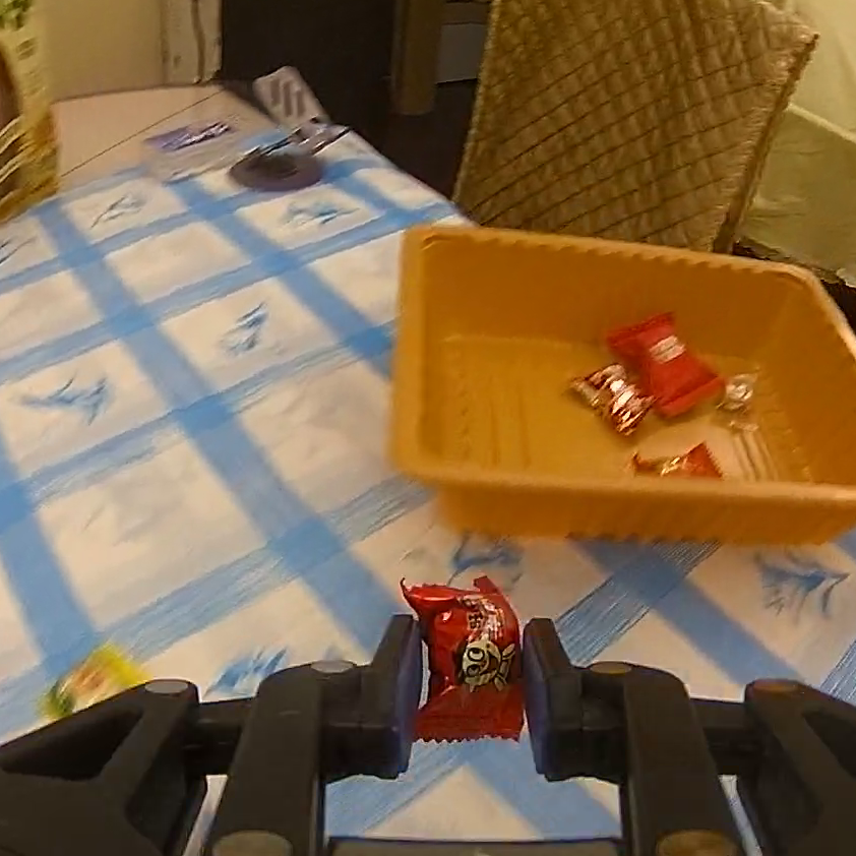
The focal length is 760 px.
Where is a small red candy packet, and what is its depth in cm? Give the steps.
Pixel: (470, 629)
Endpoints: (459, 589), (468, 739)
Apparent size = √((468 - 459)² + (739 - 589)²) = 150 px
Actual size ≈ 3.1 cm
Depth = focal length × actual size / apparent size = 760 × 3.1 / 150 = 15.7 cm
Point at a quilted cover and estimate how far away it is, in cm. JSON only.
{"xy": [633, 83], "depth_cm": 83.2}
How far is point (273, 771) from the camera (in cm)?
7.3
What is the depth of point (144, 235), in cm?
52.9
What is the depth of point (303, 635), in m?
0.308
